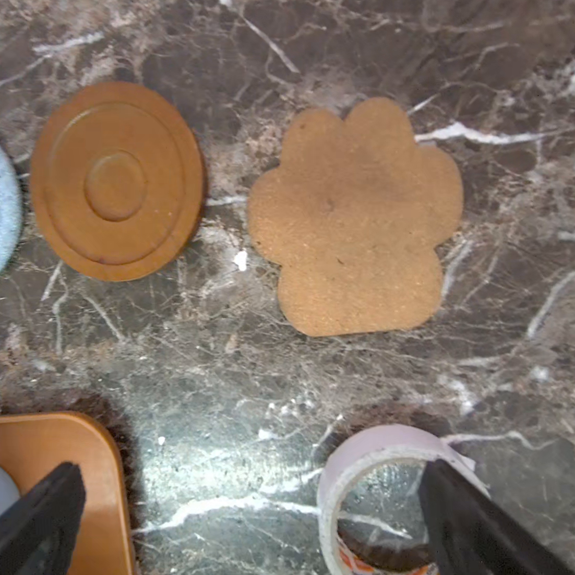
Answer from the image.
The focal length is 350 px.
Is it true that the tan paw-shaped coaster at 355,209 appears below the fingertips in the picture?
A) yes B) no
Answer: B)
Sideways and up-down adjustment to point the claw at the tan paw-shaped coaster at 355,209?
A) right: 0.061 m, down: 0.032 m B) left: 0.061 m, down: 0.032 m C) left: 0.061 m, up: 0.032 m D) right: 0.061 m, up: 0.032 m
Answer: D)
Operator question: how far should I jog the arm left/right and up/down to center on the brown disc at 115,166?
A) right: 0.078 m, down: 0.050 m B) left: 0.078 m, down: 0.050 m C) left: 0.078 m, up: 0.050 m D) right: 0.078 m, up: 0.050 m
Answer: C)
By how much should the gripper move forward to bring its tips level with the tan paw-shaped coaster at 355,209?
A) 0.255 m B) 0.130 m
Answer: B)
